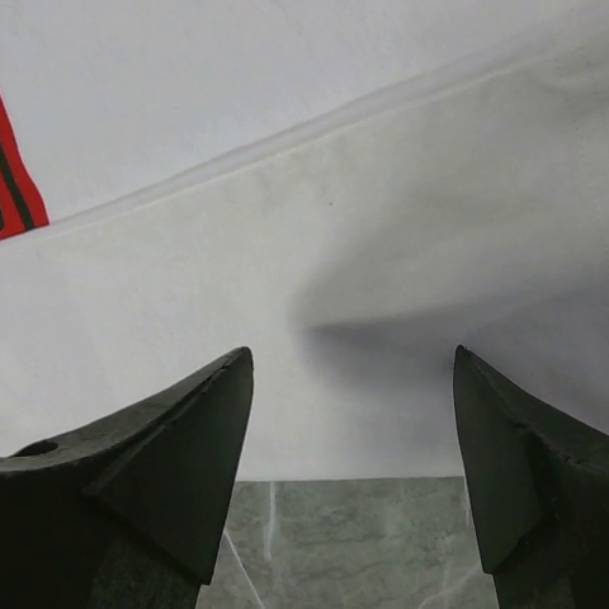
Measured along the approach axis, the fingertips are short of the white cloth seen at x=513, y=203 by 0.025m.
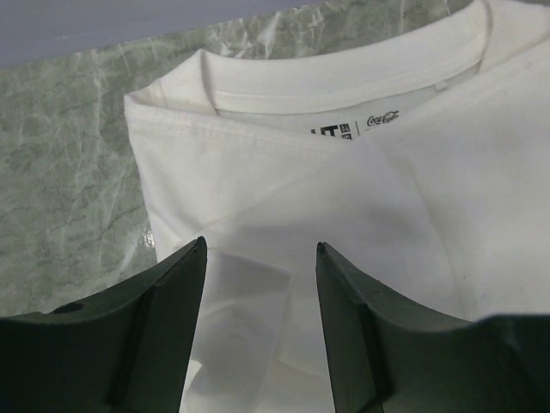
Measured along the approach axis, the fingertips are short of the white t-shirt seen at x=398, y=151 by 0.055m.
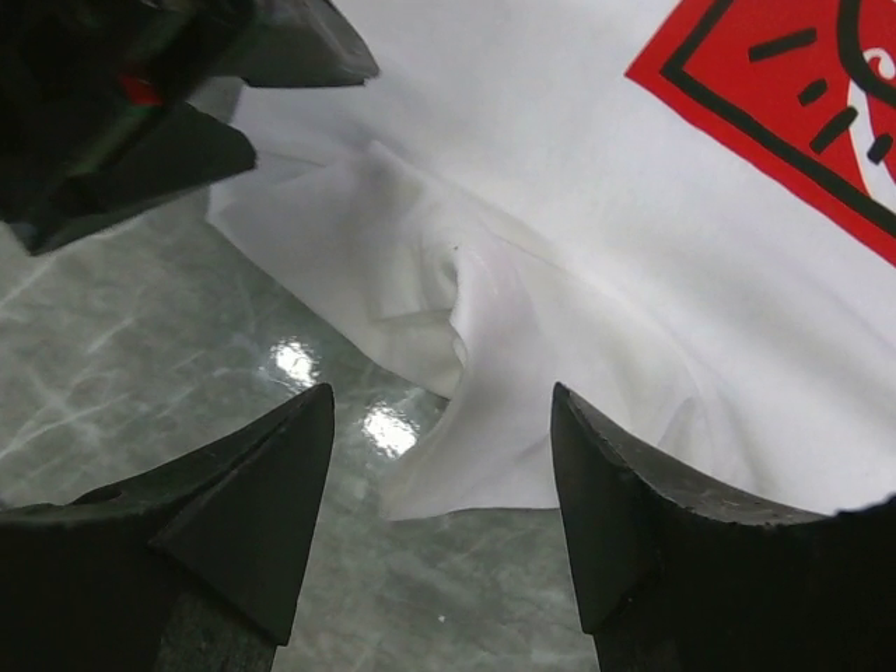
Measured along the approach axis, the fingertips are short of the cloth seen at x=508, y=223 by 0.095m.
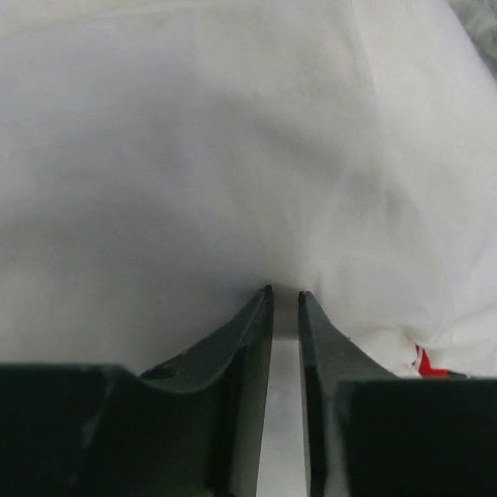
Measured along the approach axis, the fingertips are short of the white cloth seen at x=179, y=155 by 0.018m.
